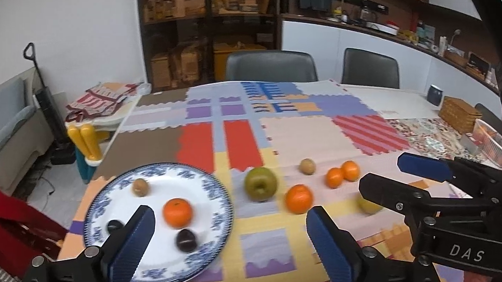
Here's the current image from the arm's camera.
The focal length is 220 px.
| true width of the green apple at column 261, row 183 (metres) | 0.05 |
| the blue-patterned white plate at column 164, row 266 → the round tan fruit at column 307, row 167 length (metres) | 0.26 |
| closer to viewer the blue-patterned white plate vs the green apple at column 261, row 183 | blue-patterned white plate |
